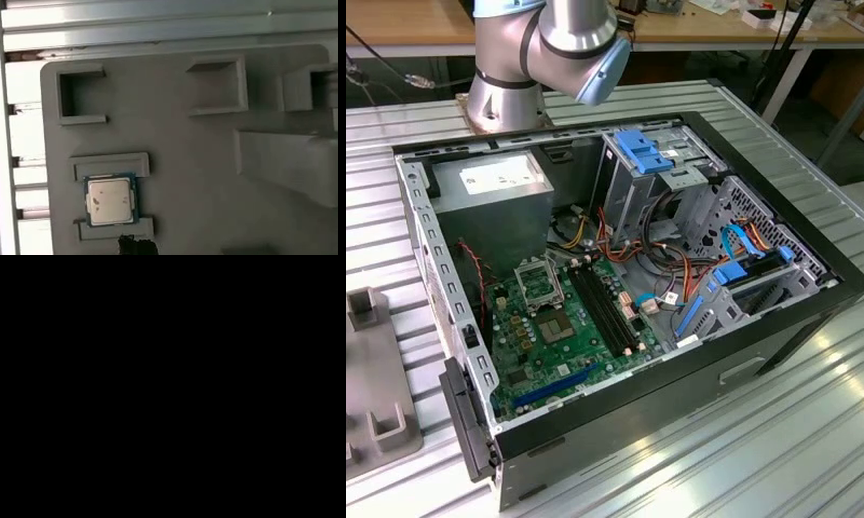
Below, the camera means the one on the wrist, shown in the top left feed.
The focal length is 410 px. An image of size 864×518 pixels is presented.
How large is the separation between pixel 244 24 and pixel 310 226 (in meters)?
0.162

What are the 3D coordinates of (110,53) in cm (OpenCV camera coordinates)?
(-4.5, -5.7, 30.7)

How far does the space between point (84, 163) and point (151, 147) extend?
0.051 metres

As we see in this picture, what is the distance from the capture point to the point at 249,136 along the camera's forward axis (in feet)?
0.935

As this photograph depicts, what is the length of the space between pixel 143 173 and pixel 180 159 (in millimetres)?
32

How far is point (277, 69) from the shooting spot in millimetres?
318

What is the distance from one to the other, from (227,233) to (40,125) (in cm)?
16.3

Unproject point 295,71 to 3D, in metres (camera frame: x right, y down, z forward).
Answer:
(0.086, -0.038, 0.291)

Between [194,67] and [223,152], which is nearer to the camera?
[194,67]

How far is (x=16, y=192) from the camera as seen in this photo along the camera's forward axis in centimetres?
29.8

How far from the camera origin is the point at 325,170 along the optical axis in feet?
0.576

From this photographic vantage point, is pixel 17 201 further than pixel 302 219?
No

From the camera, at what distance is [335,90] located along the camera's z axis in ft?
0.953

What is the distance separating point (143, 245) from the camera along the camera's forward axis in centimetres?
15.4

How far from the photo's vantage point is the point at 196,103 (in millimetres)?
308

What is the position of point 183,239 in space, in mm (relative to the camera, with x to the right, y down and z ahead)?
(10, 84, 308)

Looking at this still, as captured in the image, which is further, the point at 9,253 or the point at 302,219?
the point at 302,219

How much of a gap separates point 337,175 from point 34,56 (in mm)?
225

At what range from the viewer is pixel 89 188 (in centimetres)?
28.6

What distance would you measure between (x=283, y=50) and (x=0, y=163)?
231 mm

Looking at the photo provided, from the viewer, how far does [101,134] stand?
30.0 cm
